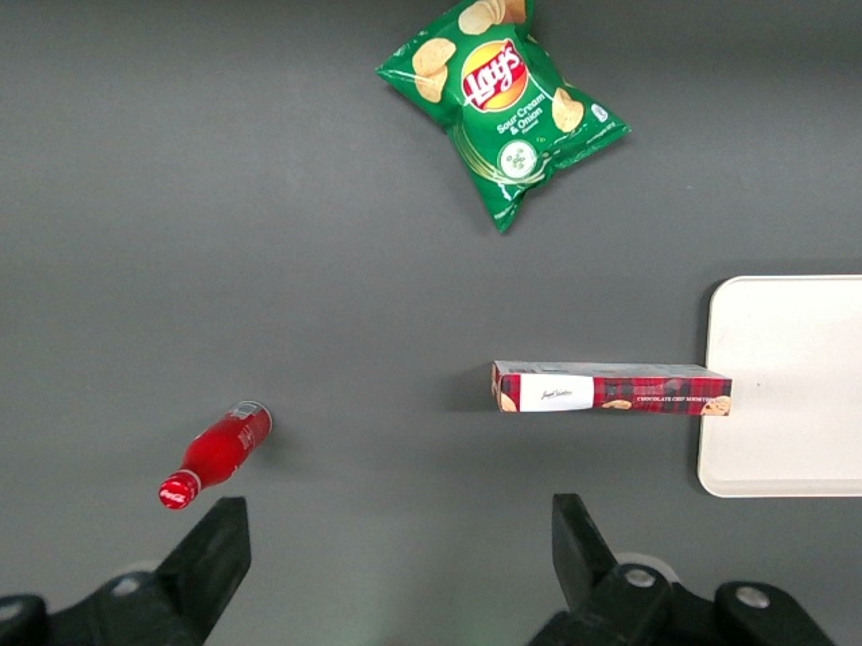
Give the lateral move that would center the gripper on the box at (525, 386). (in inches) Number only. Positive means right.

4.1

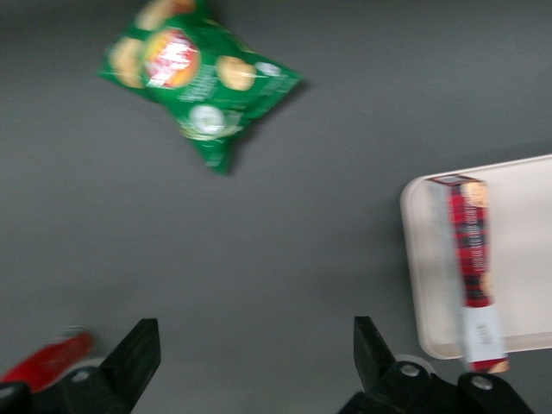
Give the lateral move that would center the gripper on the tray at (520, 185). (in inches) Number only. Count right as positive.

13.2

